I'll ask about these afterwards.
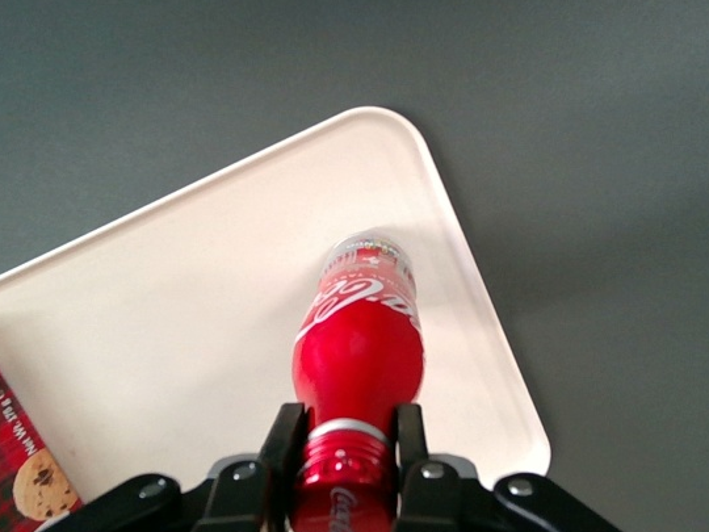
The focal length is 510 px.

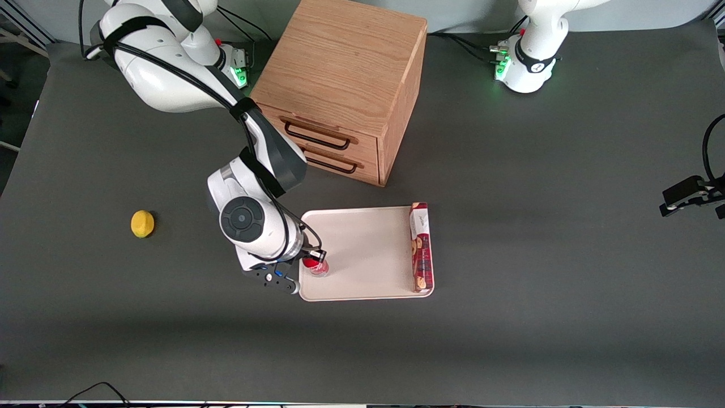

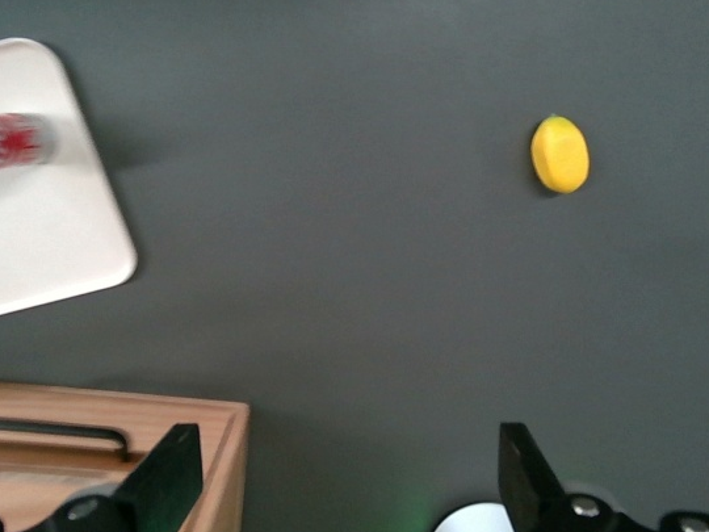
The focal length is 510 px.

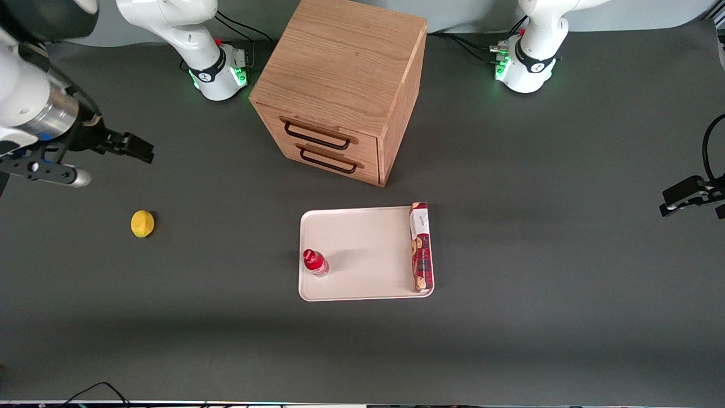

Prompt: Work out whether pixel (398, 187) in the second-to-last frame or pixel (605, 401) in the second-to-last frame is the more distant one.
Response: pixel (605, 401) in the second-to-last frame

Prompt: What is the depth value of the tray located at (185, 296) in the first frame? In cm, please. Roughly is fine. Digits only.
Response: 31

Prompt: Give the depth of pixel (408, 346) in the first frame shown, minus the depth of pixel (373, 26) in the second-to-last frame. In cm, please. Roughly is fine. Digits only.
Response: -34

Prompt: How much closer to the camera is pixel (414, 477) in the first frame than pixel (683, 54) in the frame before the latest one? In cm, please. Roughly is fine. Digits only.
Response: 42

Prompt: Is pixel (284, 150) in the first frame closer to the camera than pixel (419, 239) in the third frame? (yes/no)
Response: yes

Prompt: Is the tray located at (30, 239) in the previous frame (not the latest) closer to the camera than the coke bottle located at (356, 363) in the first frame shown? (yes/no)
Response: no

